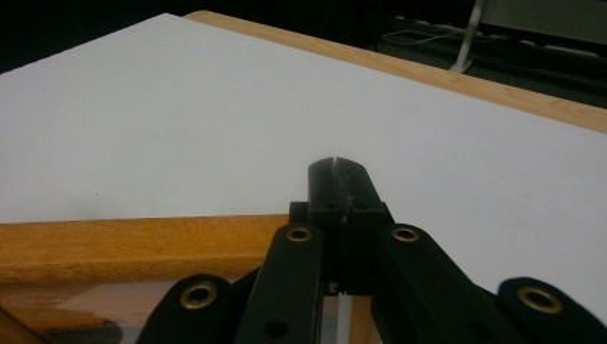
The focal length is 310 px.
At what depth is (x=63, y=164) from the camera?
322mm

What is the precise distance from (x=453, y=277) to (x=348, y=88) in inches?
14.48

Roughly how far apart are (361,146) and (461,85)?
0.691 ft

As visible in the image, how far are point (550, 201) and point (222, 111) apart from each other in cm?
34.4

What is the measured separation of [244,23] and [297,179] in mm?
445

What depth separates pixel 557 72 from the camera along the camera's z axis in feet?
5.07

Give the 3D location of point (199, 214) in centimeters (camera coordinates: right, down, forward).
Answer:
(-9.0, 3.7, 27.0)

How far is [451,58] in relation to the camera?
166.1cm

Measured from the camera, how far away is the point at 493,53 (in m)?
1.71

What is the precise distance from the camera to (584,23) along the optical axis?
1.26 meters

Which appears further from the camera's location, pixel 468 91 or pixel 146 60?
pixel 146 60

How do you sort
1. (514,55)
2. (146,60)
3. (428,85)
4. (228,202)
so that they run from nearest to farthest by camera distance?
1. (228,202)
2. (428,85)
3. (146,60)
4. (514,55)

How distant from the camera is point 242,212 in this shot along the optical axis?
0.885 ft

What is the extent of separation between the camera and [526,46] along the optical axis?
5.742 ft

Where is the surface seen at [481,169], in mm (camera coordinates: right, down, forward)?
(169, -2, 292)

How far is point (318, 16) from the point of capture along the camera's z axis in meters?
1.53

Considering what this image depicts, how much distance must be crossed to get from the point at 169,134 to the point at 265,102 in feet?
0.39

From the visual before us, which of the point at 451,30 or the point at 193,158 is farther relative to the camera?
the point at 451,30

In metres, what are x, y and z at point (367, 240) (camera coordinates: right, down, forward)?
(0.016, 0.017, 0.079)

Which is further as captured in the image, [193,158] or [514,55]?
[514,55]

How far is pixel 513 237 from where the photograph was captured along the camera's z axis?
24.2 centimetres

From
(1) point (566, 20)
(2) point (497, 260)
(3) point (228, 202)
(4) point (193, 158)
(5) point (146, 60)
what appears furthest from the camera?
(1) point (566, 20)

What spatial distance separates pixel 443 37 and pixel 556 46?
591 millimetres
